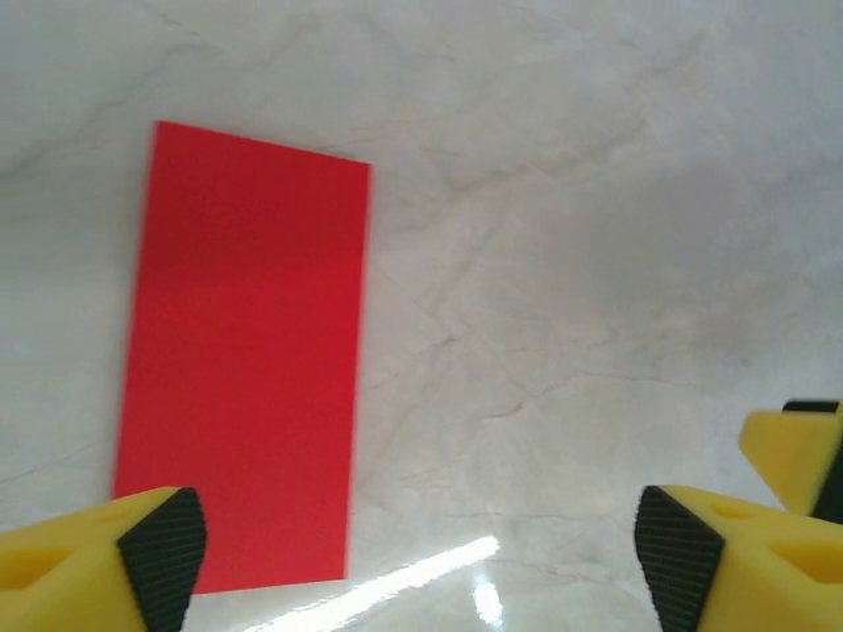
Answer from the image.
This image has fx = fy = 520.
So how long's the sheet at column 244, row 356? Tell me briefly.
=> 0.20 meters or so.
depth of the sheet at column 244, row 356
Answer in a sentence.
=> It's about 0.23 meters away.
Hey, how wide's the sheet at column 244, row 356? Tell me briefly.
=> Around 0.10 meters, I'd say.
